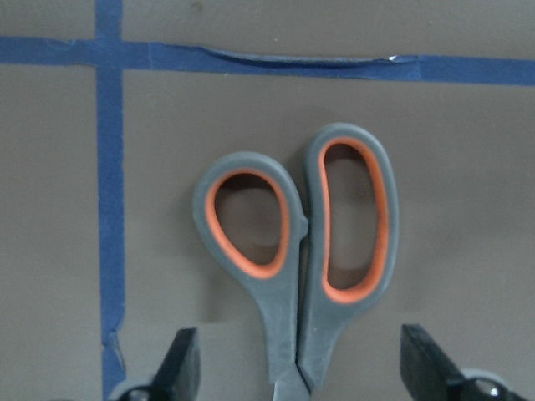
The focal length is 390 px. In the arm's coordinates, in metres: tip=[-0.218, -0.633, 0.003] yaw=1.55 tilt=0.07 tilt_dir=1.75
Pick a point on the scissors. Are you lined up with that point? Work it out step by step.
Scissors: at (302, 338)
Spot straight below the gripper: (298, 341)
Offset right in the picture ≈ 0.001 m
Offset up in the picture ≈ 0.004 m
Picture right, in the arm's axes = (cos(yaw), sin(yaw)) = (cos(1.55), sin(1.55)) = (0.021, 1.000)
Picture up, in the arm's axes = (-sin(yaw), cos(yaw)) = (-1.000, 0.021)
Move = offset right × picture right + offset up × picture up = 0.001 × (0.021, 1.000) + 0.004 × (-1.000, 0.021) = (-0.004, 0.001) m
Target = tip + move = (-0.218, -0.633) + (-0.004, 0.001) = (-0.222, -0.632) m
Distance to move = √((-0.004)² + 0.001²) = 0.004 m
Lined up (within 0.02 m)? 0.004 < 0.02, so yes
